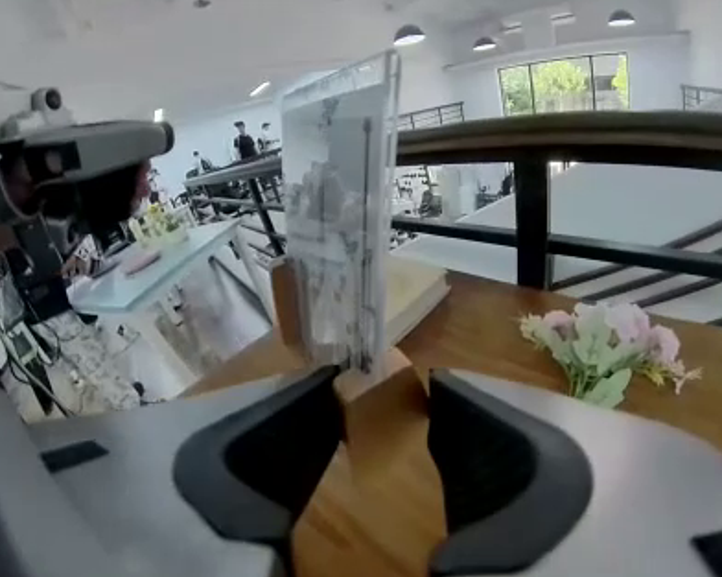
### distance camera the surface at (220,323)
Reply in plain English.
Looking through the camera, the surface at (220,323) is about 215.8 cm away.

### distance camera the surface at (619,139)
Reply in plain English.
Looking through the camera, the surface at (619,139) is about 25.0 cm away.

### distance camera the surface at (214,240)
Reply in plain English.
Looking through the camera, the surface at (214,240) is about 131.5 cm away.

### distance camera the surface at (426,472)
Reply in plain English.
Looking through the camera, the surface at (426,472) is about 27.8 cm away.

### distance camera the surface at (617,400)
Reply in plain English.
Looking through the camera, the surface at (617,400) is about 22.2 cm away.

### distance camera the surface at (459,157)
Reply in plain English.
Looking through the camera, the surface at (459,157) is about 46.4 cm away.

